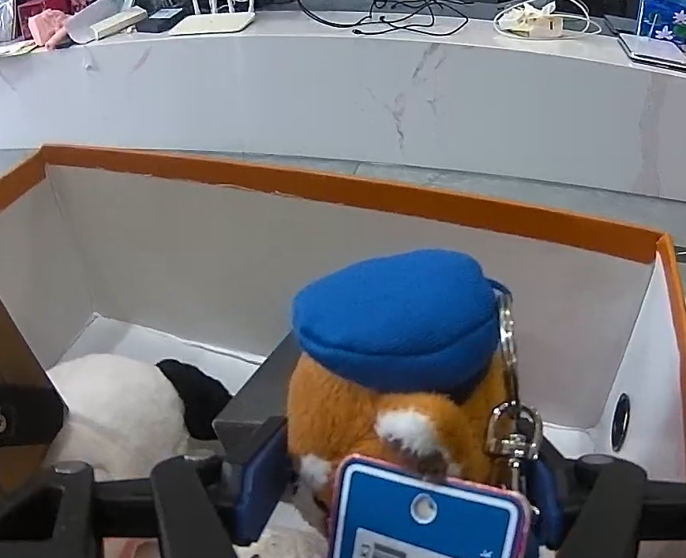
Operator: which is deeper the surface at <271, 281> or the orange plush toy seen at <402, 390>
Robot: the surface at <271, 281>
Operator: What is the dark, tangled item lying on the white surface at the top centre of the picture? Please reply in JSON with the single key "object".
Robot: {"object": "black cable"}
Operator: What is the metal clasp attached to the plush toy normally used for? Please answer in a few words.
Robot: Clipping the toy onto something
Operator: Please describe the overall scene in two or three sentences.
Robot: A black gripper is positioned around an orange-brown plush toy with a blue cap, above a white-lined box with an orange rim. A white object with a black part lies in the left of the box. Behind the box stands a long white surface with faint marbling, holding cables and assorted small items.
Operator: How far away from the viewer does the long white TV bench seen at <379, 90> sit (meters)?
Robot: ~1.243m
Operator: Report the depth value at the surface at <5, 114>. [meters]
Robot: ~1.522m
